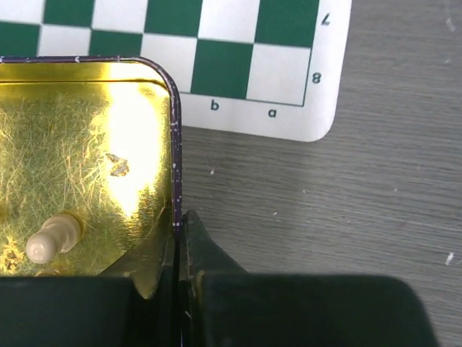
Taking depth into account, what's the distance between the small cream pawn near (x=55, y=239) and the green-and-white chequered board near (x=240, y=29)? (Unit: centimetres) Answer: They're about 17.5 cm apart.
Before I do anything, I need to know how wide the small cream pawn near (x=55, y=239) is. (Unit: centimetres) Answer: That'd be about 1.4 cm.
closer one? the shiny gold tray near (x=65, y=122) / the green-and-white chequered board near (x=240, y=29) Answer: It's the shiny gold tray.
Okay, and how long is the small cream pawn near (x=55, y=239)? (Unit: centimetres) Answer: Probably 2.4 cm.
